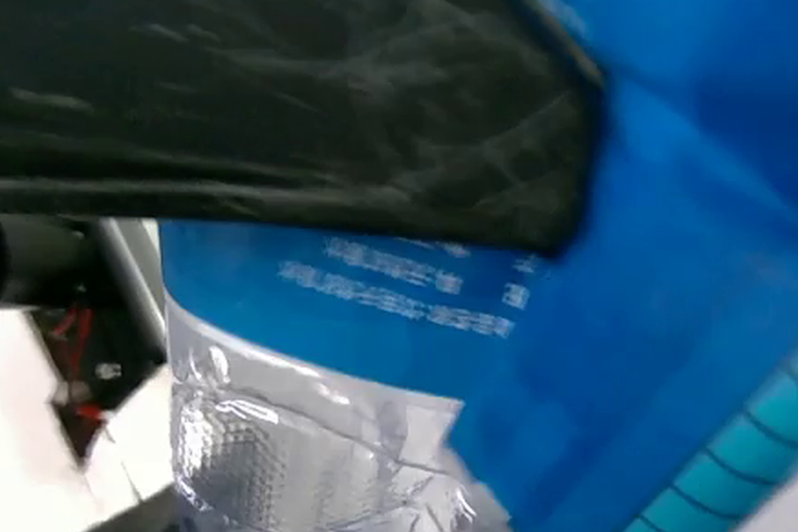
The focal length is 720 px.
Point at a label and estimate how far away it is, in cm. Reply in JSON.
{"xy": [390, 311], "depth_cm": 6.9}
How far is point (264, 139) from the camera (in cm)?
6.1
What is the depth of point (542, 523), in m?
0.067
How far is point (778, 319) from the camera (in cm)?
5.1
